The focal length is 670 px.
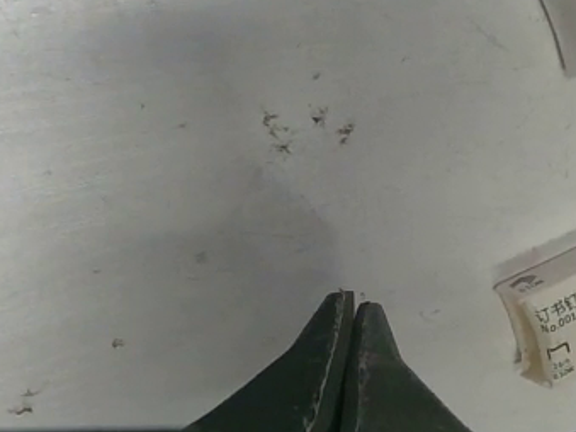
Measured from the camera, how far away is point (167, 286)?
166 millimetres

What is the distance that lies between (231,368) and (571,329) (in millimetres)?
92

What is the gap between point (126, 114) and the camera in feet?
0.501

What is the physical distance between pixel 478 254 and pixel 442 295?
0.049 ft

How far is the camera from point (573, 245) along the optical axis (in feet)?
0.610

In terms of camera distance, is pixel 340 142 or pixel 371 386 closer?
pixel 371 386

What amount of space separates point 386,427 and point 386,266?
0.101m

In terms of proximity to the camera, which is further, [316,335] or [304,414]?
[316,335]

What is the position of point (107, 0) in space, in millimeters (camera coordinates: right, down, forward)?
(-37, -44, 145)

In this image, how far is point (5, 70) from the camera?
14.6cm

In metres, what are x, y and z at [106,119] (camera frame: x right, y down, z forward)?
(-0.039, -0.021, 0.152)

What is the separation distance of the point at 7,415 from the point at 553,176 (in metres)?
0.152

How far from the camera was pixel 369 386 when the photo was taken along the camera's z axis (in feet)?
0.298

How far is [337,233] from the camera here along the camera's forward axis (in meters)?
0.170

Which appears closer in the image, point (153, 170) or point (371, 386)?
point (371, 386)

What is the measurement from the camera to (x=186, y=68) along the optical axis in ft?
0.499

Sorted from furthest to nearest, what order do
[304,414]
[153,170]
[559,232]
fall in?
1. [559,232]
2. [153,170]
3. [304,414]

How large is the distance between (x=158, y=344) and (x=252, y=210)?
4.1cm

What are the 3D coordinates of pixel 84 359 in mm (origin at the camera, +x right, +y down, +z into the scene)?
(-49, 35, 167)

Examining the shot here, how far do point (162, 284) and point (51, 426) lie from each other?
0.148 feet

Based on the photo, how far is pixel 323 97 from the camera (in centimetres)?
16.0

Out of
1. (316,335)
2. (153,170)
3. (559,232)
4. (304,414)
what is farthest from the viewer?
(559,232)

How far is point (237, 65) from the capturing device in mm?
154
